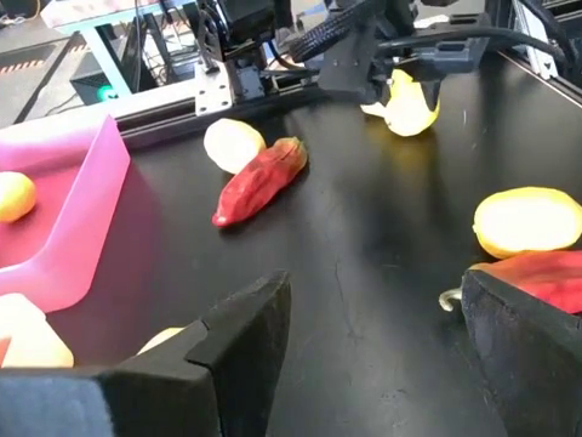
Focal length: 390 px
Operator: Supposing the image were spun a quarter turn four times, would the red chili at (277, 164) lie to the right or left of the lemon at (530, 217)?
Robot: Left
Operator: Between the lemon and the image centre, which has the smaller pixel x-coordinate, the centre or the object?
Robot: The centre
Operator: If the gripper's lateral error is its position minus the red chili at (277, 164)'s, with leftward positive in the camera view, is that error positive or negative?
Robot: Negative
